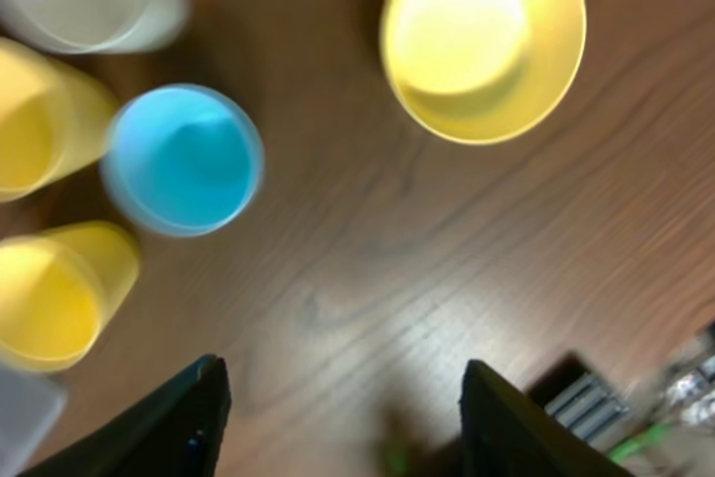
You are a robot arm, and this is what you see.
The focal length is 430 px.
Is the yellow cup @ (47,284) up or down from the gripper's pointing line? Down
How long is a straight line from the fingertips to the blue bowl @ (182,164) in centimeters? About 23.5 cm
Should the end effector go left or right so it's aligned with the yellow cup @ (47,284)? Left
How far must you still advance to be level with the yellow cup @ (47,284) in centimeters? About 17.3 cm
